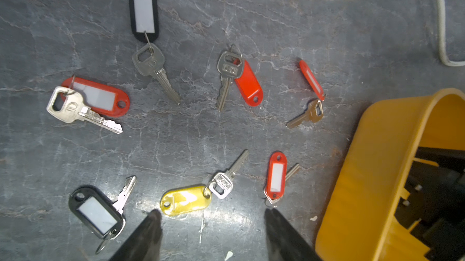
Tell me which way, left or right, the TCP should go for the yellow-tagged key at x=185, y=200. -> It's left for the yellow-tagged key at x=185, y=200.
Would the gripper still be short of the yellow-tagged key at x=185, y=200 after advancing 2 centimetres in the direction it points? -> yes
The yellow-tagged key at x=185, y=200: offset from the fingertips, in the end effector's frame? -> It's 2.6 centimetres to the left, 5.4 centimetres down and 5.3 centimetres forward in the gripper's frame.
